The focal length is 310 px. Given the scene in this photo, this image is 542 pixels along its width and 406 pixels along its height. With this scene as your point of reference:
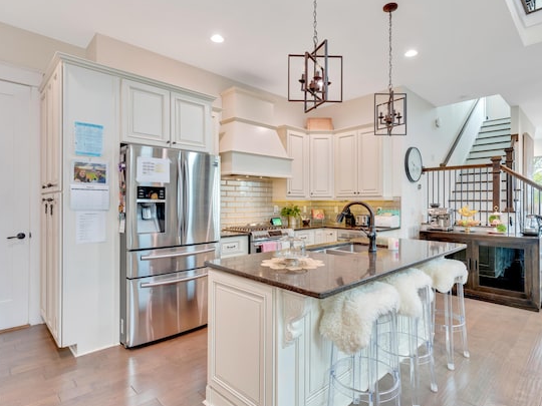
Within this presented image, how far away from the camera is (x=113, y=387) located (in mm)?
2259

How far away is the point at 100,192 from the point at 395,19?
126 inches

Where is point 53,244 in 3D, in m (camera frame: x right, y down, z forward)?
(-1.93, 0.37, 2.86)

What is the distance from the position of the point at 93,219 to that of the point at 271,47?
2.57m

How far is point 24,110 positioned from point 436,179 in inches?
235

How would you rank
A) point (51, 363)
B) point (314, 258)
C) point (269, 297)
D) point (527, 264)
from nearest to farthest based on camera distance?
point (269, 297)
point (314, 258)
point (51, 363)
point (527, 264)

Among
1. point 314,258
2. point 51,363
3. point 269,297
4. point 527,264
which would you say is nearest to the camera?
point 269,297

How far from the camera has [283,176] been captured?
4511 millimetres

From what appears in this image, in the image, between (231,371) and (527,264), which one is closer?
(231,371)

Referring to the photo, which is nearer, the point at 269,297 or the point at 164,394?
the point at 269,297

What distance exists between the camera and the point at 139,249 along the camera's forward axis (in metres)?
2.84

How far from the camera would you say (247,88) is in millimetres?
4616

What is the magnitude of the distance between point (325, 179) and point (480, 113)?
517 cm

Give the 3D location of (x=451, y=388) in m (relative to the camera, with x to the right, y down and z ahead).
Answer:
(1.28, 1.32, 2.13)

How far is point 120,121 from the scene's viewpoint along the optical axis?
9.60ft

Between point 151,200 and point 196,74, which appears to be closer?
point 151,200

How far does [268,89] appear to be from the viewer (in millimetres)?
4799

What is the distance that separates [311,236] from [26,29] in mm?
4070

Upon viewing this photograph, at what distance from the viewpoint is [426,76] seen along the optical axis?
4214 millimetres

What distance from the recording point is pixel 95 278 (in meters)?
2.81

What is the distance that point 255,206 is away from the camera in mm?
4772

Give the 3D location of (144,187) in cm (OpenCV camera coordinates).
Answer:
(-115, -14, 288)

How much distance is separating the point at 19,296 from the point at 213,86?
10.6ft
